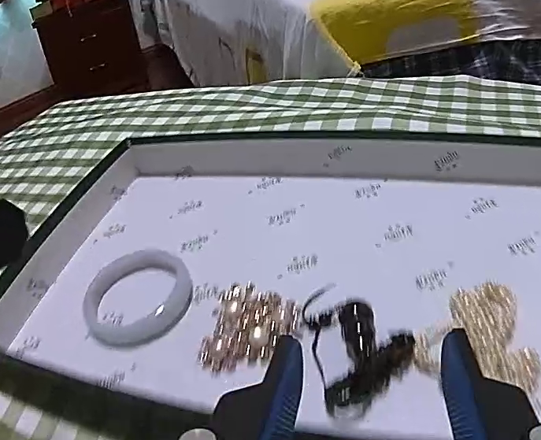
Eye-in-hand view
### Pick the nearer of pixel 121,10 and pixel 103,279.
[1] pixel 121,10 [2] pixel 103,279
[2] pixel 103,279

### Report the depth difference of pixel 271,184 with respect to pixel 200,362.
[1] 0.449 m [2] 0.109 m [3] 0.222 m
[2] 0.109 m

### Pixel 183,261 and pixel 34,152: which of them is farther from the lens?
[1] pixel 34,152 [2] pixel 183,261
[1] pixel 34,152

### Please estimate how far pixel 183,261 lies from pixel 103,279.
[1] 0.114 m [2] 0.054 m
[2] 0.054 m

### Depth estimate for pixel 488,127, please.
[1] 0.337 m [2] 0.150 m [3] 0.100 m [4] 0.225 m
[1] 0.337 m

